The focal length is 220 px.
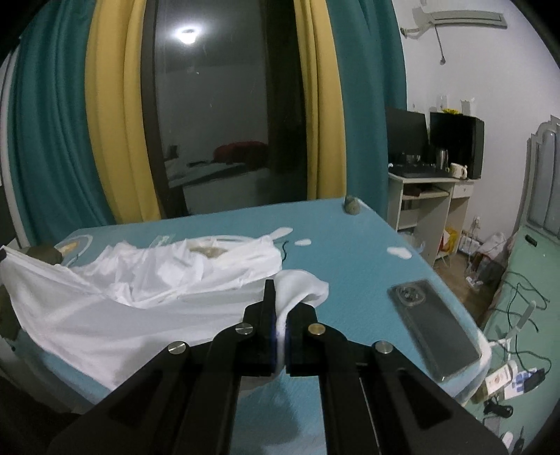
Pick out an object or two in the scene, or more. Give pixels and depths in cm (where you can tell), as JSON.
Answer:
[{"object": "garment", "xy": [105, 312]}, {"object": "desk", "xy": [431, 210], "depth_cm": 124.2}, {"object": "phone", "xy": [434, 326], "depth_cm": 20.5}]

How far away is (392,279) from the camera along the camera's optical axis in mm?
302

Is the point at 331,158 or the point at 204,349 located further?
the point at 331,158

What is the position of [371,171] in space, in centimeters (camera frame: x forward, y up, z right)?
(97.4, 30.7, 47.3)

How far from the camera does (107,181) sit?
2.095ft

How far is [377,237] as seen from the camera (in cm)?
42.0

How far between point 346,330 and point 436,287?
6.75 inches

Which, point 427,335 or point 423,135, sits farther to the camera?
point 423,135

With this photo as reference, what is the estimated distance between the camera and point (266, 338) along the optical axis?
0.075 meters

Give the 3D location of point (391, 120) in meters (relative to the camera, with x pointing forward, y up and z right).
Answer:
(1.087, 0.706, 0.728)

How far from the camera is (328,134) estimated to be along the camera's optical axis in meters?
0.831

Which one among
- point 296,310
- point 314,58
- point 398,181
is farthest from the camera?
point 398,181

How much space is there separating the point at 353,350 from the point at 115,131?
884mm

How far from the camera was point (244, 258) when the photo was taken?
13.61 inches

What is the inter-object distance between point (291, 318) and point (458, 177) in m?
1.538

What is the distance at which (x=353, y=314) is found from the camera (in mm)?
257

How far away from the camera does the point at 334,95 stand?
2.474 feet

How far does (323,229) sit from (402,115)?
1225mm
